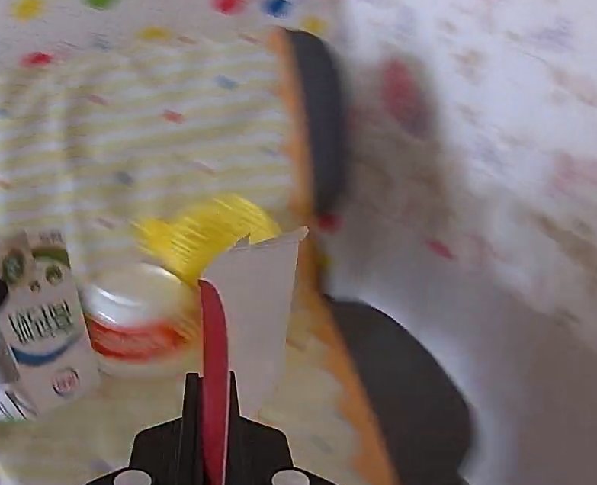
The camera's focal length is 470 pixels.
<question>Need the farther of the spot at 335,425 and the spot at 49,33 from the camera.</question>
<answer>the spot at 49,33</answer>
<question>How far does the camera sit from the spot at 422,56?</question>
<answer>~73.3 centimeters</answer>
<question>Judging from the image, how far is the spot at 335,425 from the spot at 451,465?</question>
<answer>~10.7 centimeters</answer>
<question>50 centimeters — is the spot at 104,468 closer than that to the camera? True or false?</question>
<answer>true</answer>
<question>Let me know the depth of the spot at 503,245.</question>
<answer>~67.0 centimeters</answer>
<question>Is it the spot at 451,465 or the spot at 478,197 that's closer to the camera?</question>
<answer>the spot at 451,465</answer>
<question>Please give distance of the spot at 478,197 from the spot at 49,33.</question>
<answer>~73.4 centimeters</answer>
